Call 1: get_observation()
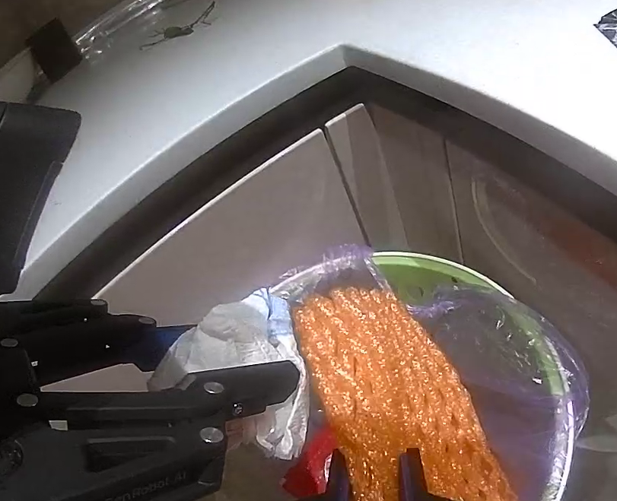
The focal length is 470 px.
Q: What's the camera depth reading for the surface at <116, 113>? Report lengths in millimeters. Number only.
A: 356
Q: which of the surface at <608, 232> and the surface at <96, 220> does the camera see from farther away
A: surface at <96, 220>
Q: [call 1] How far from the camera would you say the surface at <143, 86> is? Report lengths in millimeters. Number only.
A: 375
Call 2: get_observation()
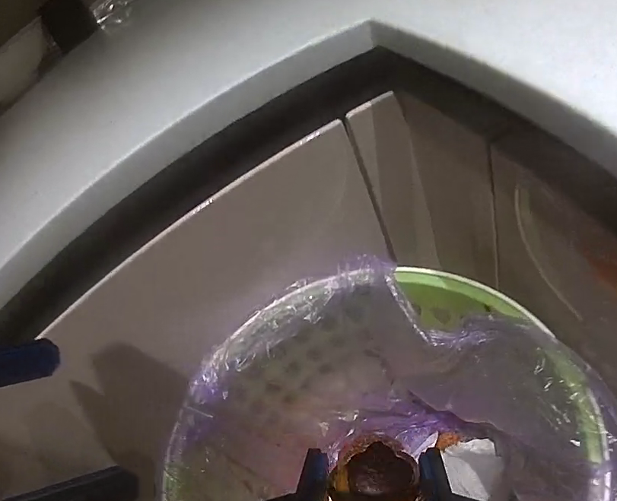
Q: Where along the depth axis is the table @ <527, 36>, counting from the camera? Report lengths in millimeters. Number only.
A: 170
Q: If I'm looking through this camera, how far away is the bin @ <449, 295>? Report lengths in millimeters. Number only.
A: 280
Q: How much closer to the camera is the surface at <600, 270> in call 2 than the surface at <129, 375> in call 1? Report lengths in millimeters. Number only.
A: 77
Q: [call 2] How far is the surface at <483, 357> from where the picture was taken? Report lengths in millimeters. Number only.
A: 262
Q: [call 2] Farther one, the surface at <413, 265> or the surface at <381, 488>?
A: surface at <413, 265>
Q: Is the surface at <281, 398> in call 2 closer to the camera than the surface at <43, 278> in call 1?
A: No
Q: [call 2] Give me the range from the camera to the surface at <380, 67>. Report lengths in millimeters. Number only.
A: 251
